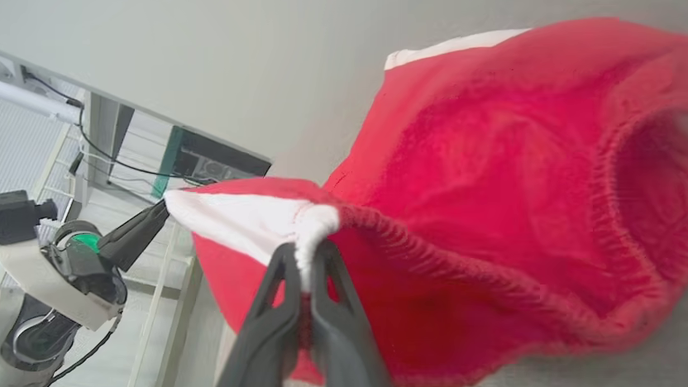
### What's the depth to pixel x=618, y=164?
The camera is 18.5 cm from pixel x=618, y=164.

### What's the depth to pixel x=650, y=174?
The camera is 18.3 cm from pixel x=650, y=174.

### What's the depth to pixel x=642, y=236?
The camera is 17.8 cm from pixel x=642, y=236.

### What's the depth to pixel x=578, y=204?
The camera is 18.4 cm from pixel x=578, y=204.

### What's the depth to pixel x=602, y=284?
The camera is 17.2 cm from pixel x=602, y=284.

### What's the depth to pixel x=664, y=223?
The camera is 17.8 cm from pixel x=664, y=223.

